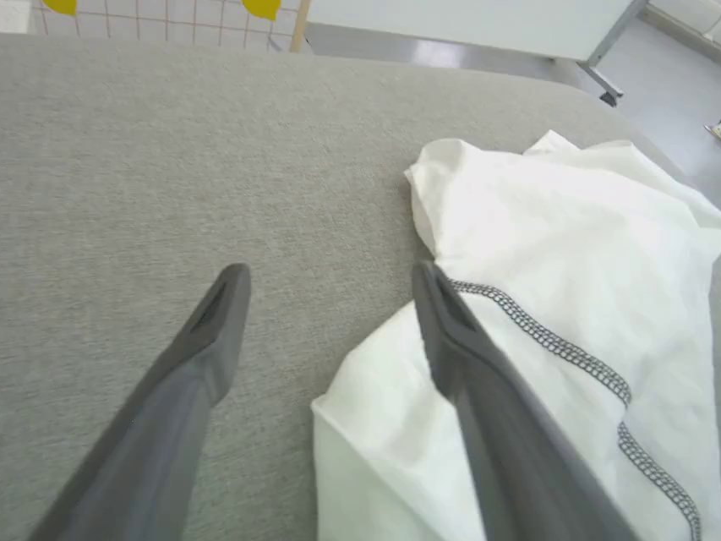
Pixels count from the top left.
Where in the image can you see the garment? x=589, y=281
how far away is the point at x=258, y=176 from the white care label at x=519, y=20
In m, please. No white care label in view
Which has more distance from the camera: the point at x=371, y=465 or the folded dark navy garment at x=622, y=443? Not found
